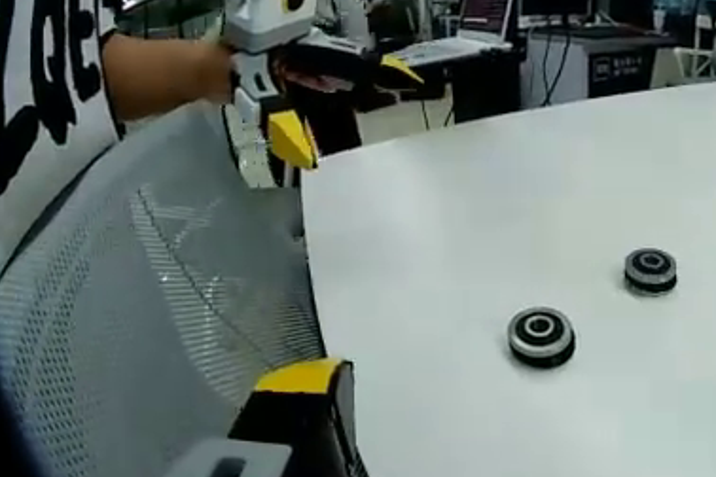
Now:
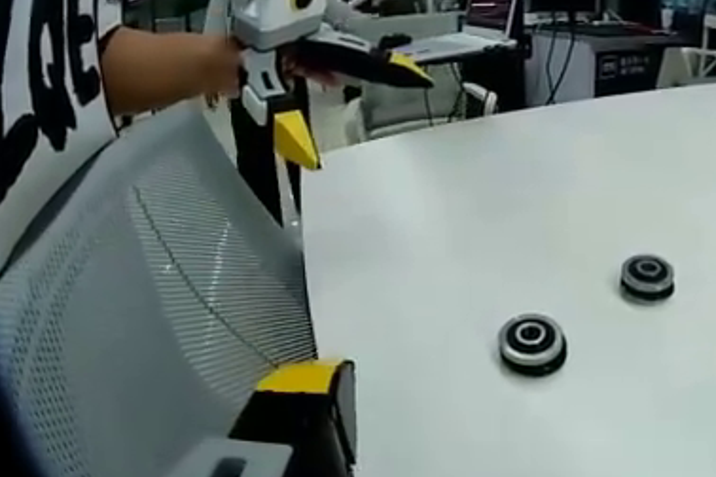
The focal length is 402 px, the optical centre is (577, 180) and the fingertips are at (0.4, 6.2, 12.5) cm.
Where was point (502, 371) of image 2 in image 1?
[511, 363]
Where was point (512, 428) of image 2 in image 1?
[520, 421]
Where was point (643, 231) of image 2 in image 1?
[641, 227]
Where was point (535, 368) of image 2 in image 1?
[544, 360]
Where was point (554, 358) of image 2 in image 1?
[562, 350]
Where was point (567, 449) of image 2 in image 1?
[577, 438]
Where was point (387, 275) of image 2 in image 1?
[392, 273]
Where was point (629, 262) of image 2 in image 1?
[633, 255]
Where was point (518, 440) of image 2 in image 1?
[529, 430]
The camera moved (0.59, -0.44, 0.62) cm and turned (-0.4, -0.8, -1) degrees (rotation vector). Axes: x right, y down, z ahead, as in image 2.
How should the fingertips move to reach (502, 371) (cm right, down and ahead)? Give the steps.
In image 1: (511, 363)
Lens distortion: large, but it has little effect on this depth
With the camera's turn undone = (511, 363) rotated by (0.4, 0.8, 1) degrees = (514, 358)
Shift in y = 358 - 371 = -13 px
Pixels from centre = 358 - 180 = 178 px
Depth = (focal length * move down - pixels from centre * move ahead) / shift = (402 * (-0.44) - 178 * 0.62) / (-13) = (-176.88 - 110.36) / (-13) = -287.24 / (-13) = 22.1 cm
Right of the camera: about -4.5 cm
Down from the camera: about 11.6 cm
From the fingertips = (right, down, depth) - fingertips = (-4.5, 11.6, 22.1) - (0.4, 6.2, 12.5) = (-4.9, 5.4, 9.6) cm
Is that point where the fingertips would close? no
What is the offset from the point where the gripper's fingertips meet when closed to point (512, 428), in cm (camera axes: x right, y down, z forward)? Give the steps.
In image 1: (520, 421)
Lens distortion: too large to triangulate
Estimated depth: about 19.3 cm
Right of the camera: about -3.7 cm
Down from the camera: about 14.0 cm
From the fingertips = (right, down, depth) - fingertips = (-3.7, 14.0, 19.3) - (0.4, 6.2, 12.5) = (-4.1, 7.8, 6.8) cm
Is that point where the fingertips would close? no
